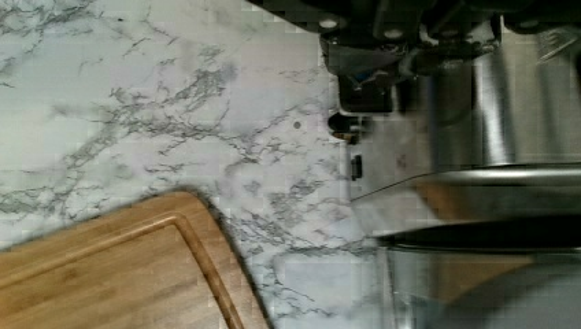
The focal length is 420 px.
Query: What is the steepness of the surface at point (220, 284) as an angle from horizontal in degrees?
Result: 6 deg
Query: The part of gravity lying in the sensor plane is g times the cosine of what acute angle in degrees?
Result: 79 deg
